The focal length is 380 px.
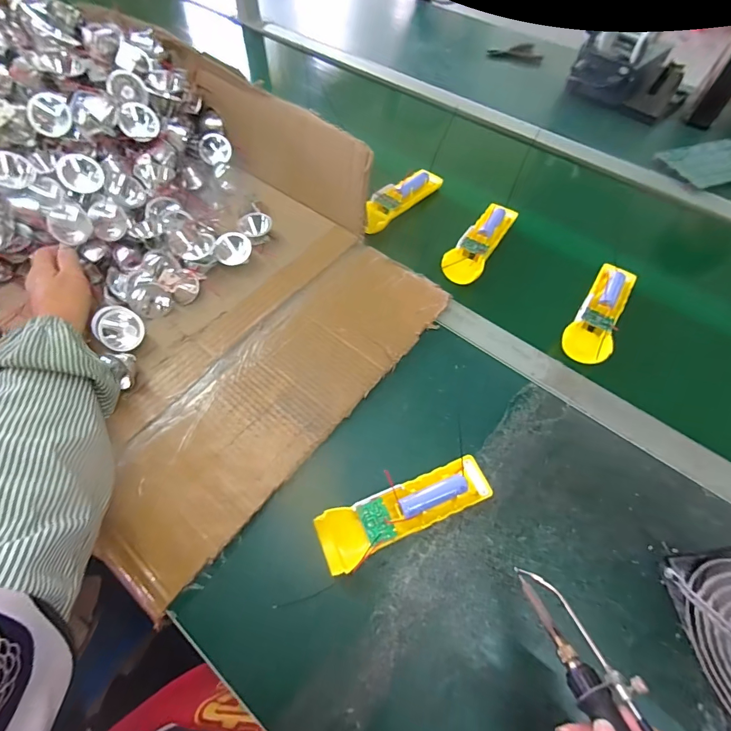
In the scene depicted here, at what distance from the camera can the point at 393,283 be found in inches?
19.24

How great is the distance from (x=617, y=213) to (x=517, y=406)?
1192mm

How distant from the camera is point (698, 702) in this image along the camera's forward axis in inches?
11.72

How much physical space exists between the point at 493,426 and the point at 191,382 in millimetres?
329

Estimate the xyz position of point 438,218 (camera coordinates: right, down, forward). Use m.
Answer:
(0.213, -0.431, 1.121)

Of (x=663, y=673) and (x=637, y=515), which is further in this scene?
(x=637, y=515)

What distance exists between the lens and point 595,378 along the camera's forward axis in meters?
1.36

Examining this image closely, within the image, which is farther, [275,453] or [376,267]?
[376,267]

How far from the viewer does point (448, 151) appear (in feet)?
3.42

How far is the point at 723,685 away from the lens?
286 mm

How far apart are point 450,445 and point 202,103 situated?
589mm

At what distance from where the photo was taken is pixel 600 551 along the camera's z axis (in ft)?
1.14

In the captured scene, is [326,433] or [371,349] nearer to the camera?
[326,433]

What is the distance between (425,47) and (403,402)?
906 mm

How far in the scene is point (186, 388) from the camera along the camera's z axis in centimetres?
41.4

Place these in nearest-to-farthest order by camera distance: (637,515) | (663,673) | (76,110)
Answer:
1. (663,673)
2. (637,515)
3. (76,110)

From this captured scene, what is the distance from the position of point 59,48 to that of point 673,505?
823 millimetres

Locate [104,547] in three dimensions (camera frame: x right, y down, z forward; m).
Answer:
(-0.239, 0.167, 0.352)

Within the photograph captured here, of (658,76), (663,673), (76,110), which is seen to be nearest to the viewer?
(663,673)

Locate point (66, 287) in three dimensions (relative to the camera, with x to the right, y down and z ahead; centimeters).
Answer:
(-30.5, -7.9, 39.2)

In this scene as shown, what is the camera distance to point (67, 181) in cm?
45.4

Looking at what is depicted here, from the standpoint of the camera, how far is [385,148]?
103.2 centimetres

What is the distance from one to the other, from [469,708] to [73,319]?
49.5 cm
